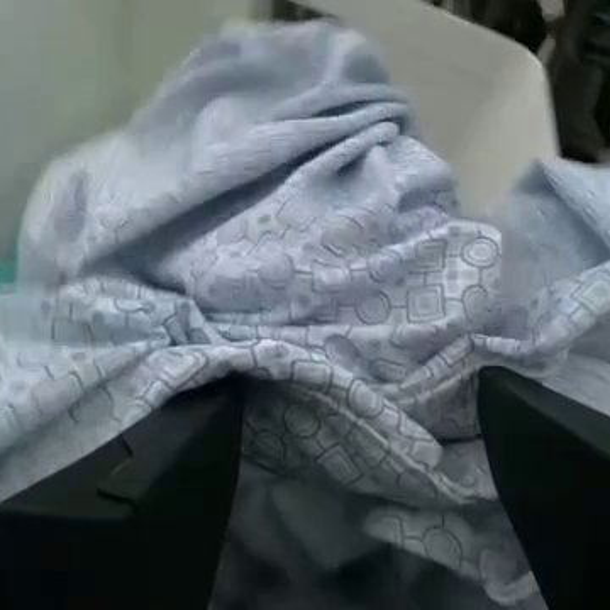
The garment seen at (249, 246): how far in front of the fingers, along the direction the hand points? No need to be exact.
1 cm
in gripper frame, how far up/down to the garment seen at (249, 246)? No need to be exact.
3 cm up
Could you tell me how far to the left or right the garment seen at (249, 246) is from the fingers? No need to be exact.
2 cm left
